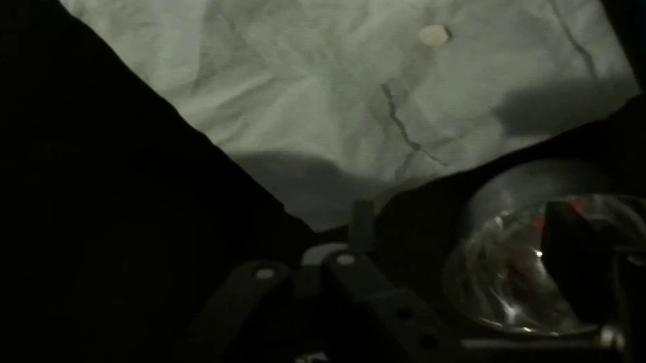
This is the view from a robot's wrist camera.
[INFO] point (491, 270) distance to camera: 272 mm
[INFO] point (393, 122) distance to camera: 257 mm
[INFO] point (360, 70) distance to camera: 240 mm
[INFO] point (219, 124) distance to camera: 276 mm
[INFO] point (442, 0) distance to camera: 207 mm
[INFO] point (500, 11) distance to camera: 208 mm
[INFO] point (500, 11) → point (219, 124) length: 152 mm
